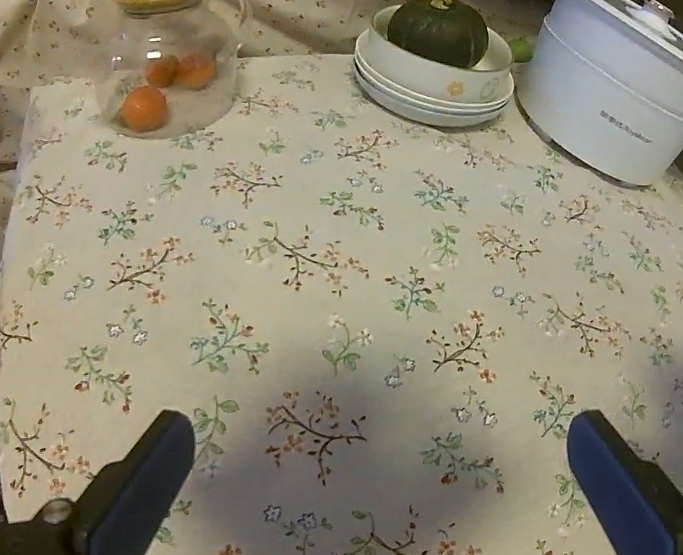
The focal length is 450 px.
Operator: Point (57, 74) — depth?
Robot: 44.8 centimeters
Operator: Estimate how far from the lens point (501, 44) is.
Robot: 40.3 centimeters
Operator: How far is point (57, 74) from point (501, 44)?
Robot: 54.0 centimeters
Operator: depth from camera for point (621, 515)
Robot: 7.2 centimeters
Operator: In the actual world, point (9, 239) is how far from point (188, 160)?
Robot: 16.2 centimeters
